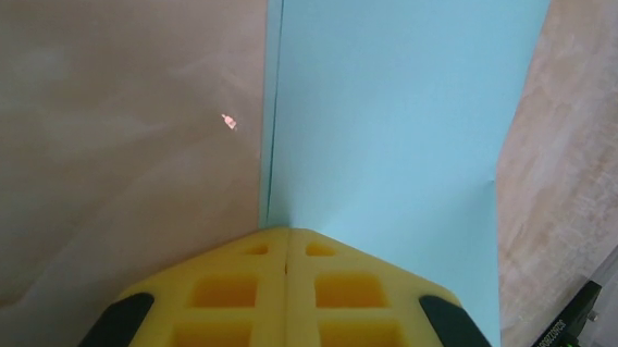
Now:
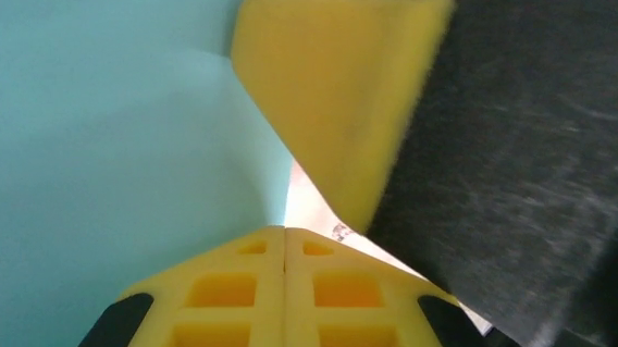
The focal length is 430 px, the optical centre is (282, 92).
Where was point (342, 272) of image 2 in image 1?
moved
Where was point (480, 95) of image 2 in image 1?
out of view
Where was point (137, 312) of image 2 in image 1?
on the gripper
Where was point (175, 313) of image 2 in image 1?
on the gripper
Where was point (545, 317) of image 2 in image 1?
out of view
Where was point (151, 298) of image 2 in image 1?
on the gripper
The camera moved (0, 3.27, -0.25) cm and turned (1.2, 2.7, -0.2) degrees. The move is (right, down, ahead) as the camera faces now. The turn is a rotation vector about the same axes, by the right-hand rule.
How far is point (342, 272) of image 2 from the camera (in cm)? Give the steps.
In image 1: it moved, so can't triangulate
Estimated depth ~ 7.2 cm
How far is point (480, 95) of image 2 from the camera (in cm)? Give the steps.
In image 1: out of view, so can't triangulate
Estimated depth ~ 4.3 cm
